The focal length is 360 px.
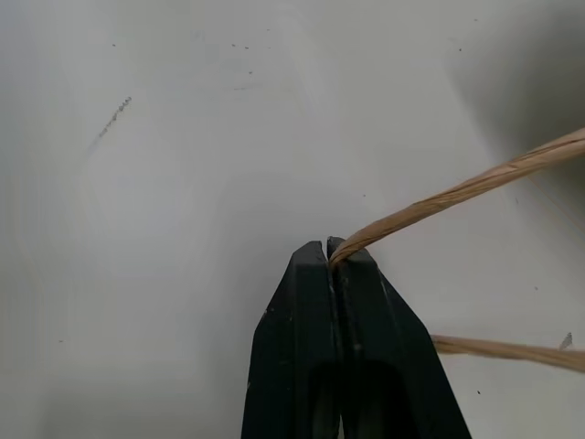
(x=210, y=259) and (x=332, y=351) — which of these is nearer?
(x=332, y=351)

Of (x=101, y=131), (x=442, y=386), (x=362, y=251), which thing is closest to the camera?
(x=442, y=386)

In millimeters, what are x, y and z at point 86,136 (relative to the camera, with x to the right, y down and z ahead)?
(-63, -26, 110)

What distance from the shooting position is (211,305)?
9.6cm

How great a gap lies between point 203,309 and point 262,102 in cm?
6.8

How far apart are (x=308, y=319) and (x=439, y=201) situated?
0.05 metres

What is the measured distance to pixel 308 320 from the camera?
62 mm

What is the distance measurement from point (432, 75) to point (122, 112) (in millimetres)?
105

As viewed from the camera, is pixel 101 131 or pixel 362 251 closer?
pixel 362 251

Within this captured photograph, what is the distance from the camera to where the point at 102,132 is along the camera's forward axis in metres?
0.11

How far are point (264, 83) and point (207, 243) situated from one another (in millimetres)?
58

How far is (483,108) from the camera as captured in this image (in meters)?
0.12

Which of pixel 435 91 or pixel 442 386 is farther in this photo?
pixel 435 91

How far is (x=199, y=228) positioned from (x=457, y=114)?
0.301 ft

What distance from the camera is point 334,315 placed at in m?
0.06

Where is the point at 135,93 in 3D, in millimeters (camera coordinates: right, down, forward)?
(-50, -41, 116)

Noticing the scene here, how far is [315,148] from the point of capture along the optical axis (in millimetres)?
113

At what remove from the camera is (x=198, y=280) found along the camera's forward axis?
0.10 meters

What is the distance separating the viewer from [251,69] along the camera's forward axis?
0.12 m

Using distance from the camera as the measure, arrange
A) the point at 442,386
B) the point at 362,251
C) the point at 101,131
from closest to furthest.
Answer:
1. the point at 442,386
2. the point at 362,251
3. the point at 101,131

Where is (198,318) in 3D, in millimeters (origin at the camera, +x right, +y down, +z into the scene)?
(-24, 26, 94)

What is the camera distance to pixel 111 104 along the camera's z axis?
0.375 ft
